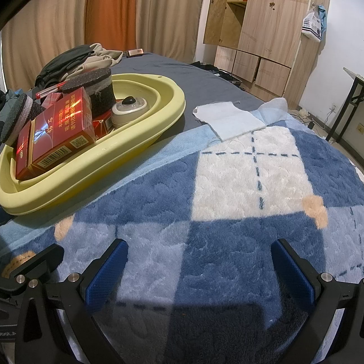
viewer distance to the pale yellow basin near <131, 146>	0.152m
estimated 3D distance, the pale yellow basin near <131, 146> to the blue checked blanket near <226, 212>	0.101m
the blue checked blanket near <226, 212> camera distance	0.118m
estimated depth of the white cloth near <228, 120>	0.192m
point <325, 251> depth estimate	0.086m
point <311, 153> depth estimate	0.156m
